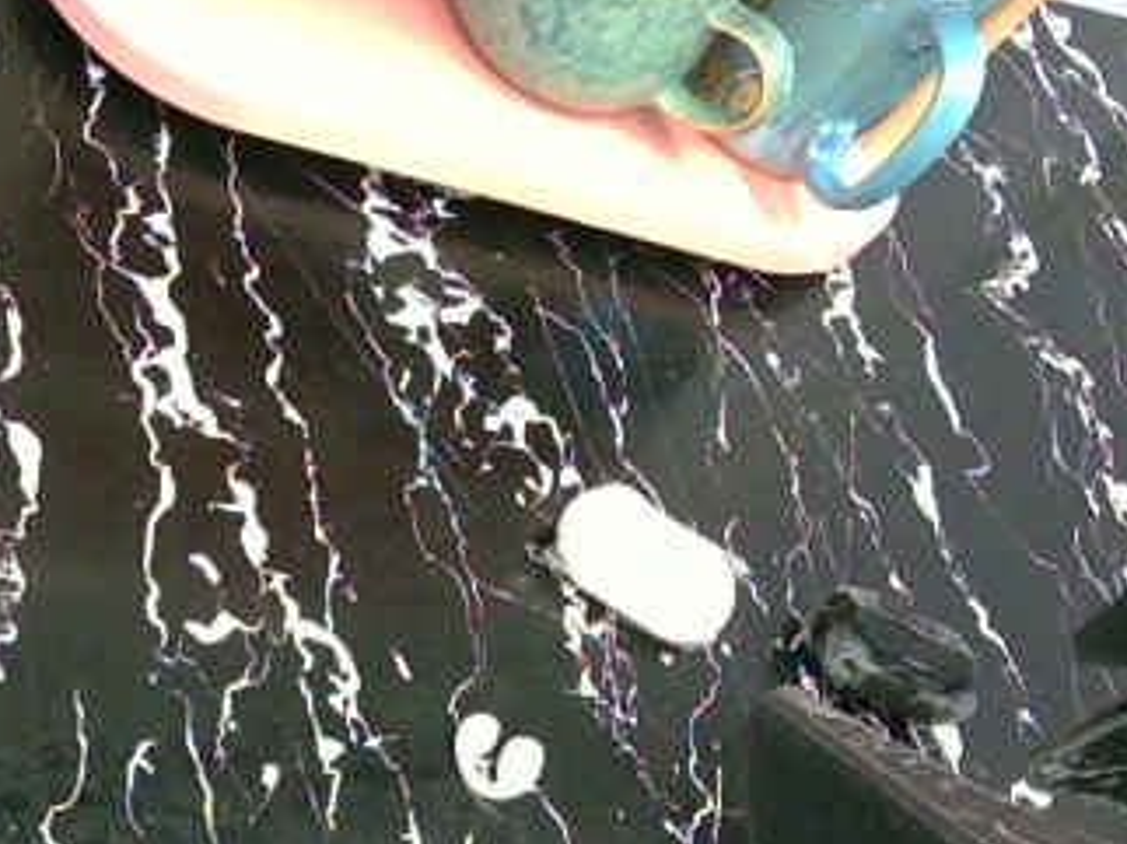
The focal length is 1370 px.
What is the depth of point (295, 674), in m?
0.42
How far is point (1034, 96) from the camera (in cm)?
75.7
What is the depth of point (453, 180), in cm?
52.0
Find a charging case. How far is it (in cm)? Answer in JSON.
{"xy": [649, 558], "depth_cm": 46.7}
